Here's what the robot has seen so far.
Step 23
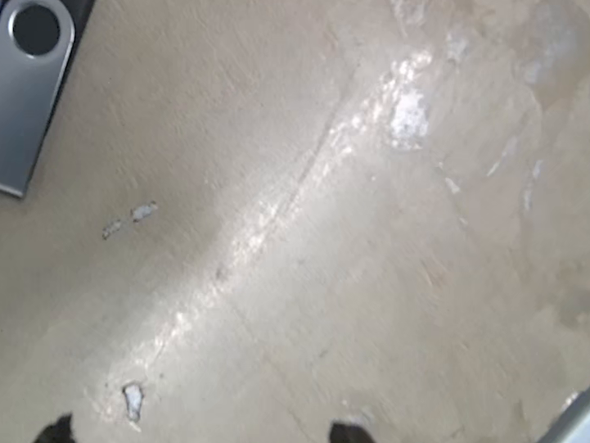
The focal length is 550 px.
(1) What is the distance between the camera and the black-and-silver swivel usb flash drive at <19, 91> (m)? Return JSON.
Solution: {"result_m": 0.118}
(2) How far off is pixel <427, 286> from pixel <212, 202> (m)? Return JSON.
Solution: {"result_m": 0.069}
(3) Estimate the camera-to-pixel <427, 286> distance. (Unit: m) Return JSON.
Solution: {"result_m": 0.172}
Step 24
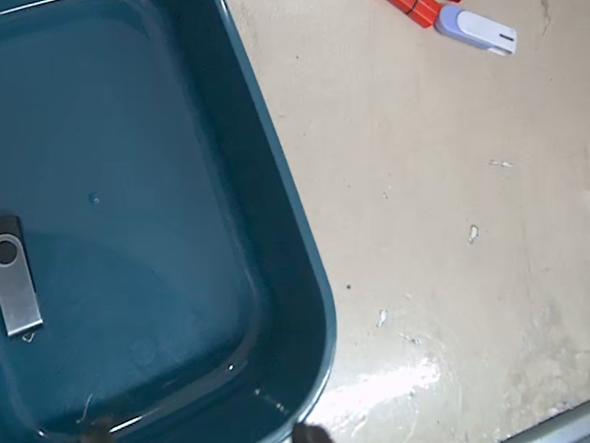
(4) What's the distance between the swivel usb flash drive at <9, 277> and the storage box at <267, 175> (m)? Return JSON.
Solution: {"result_m": 0.133}
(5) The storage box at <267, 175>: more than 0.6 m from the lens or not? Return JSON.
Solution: {"result": false}
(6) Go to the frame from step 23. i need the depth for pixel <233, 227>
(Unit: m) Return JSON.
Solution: {"result_m": 0.150}
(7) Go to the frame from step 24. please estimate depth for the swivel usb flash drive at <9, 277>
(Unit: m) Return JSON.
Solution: {"result_m": 0.253}
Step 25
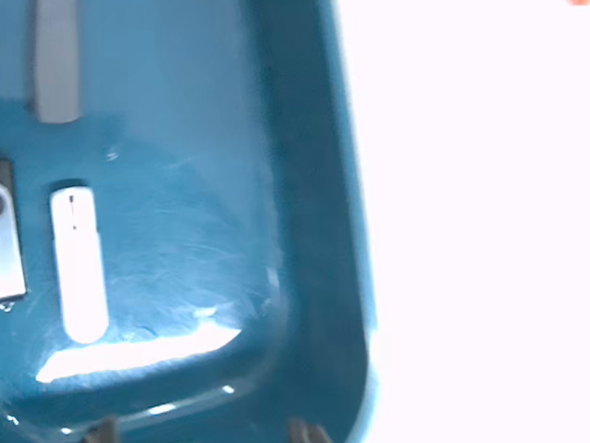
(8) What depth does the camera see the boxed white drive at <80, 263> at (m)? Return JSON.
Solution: {"result_m": 0.214}
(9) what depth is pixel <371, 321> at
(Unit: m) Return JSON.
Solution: {"result_m": 0.201}
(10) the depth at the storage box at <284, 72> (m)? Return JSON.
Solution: {"result_m": 0.223}
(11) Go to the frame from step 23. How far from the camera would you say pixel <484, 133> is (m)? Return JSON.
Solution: {"result_m": 0.163}
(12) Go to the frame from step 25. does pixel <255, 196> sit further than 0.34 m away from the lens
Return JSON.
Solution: {"result": false}
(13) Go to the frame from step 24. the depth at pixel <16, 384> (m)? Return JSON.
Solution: {"result_m": 0.259}
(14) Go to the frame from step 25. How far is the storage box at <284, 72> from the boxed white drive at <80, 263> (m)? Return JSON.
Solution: {"result_m": 0.111}
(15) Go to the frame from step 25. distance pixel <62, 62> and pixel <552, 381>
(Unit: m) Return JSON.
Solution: {"result_m": 0.274}
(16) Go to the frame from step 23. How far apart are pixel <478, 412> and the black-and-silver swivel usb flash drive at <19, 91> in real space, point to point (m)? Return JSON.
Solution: {"result_m": 0.162}
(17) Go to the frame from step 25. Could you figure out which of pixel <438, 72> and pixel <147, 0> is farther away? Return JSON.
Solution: {"result": "pixel <438, 72>"}
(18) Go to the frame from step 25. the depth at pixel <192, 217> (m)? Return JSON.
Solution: {"result_m": 0.232}
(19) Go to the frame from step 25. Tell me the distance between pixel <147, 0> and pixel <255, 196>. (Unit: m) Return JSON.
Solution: {"result_m": 0.090}
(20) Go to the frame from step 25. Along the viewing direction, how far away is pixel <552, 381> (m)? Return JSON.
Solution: {"result_m": 0.308}
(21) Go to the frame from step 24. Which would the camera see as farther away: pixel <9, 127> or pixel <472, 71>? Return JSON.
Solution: {"result": "pixel <472, 71>"}
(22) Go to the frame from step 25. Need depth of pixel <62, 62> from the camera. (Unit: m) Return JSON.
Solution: {"result_m": 0.201}
